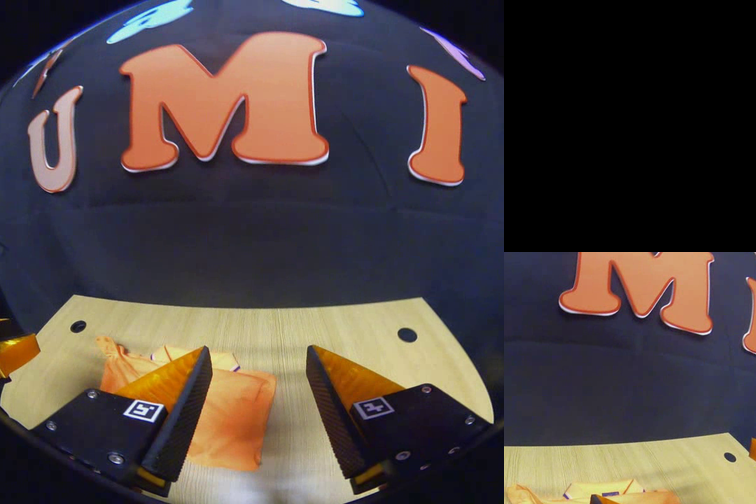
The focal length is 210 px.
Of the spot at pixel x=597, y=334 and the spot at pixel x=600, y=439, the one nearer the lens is the spot at pixel x=597, y=334.
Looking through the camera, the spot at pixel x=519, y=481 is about thirty-five centimetres away.
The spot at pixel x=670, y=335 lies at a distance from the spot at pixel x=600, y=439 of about thirty-six centimetres.
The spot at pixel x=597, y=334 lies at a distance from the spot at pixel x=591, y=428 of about twenty-eight centimetres.
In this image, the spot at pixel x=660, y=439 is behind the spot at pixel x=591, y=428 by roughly eleven centimetres.
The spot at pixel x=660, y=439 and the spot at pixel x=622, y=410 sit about twenty centimetres from each other.
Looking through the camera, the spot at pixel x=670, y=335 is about forty-eight centimetres away.
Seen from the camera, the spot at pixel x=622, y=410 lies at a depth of fifty-two centimetres.
